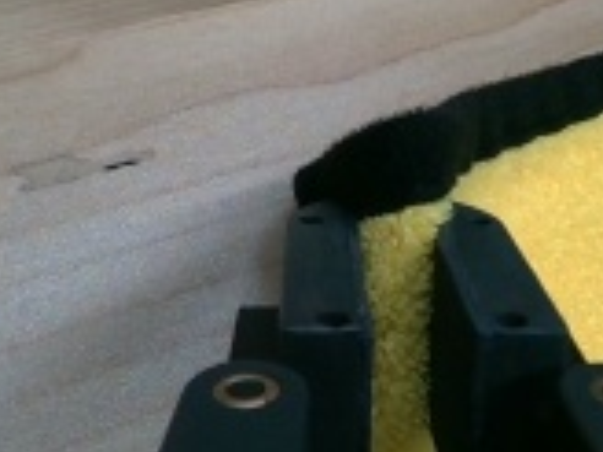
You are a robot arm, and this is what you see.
Relative to the camera, point (417, 31) sits at a depth of 15.1 centimetres.
From the lens, point (571, 233) is about 11.7 centimetres away.
From the viewpoint of this photo, point (546, 398) is 7.4 centimetres away.
Between point (409, 5) and point (303, 361), the lens is nearest to point (303, 361).
Point (196, 299) is at a depth of 11.0 centimetres.
Taking depth into account, point (303, 361) and point (409, 5) are 9.8 centimetres apart.
As the crow flies, point (193, 251) to point (546, 398) is 5.6 centimetres.
The real-world distance between point (417, 31) and point (196, 299) is approximately 7.3 centimetres.
